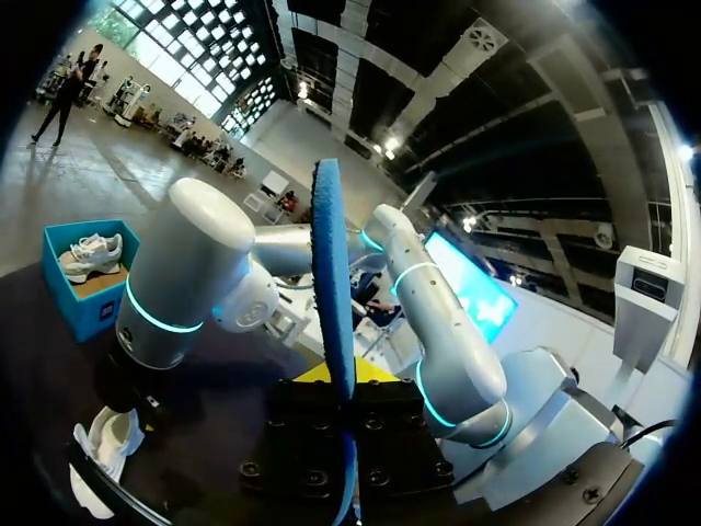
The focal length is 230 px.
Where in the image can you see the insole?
(331, 296)

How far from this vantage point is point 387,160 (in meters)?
8.061

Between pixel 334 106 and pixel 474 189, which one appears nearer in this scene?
pixel 474 189

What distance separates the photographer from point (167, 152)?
15.146 ft

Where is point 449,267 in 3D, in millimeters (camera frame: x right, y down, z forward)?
(831, -4, 1785)

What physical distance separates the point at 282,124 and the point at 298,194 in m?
3.376

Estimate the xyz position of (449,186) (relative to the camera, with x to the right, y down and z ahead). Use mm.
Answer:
(3357, -2716, 6867)

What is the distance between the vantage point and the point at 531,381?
332 mm

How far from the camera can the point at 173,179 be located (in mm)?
3730

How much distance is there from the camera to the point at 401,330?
4137 millimetres

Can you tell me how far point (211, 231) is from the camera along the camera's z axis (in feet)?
0.473

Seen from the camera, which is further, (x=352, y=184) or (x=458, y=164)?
(x=352, y=184)

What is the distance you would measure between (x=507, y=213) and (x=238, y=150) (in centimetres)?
952.5

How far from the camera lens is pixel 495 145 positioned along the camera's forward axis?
13.557 feet

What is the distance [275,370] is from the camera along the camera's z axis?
79.3cm

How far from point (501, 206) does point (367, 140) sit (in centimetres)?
518.9

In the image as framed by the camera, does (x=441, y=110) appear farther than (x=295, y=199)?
No

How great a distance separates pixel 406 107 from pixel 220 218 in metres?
6.629
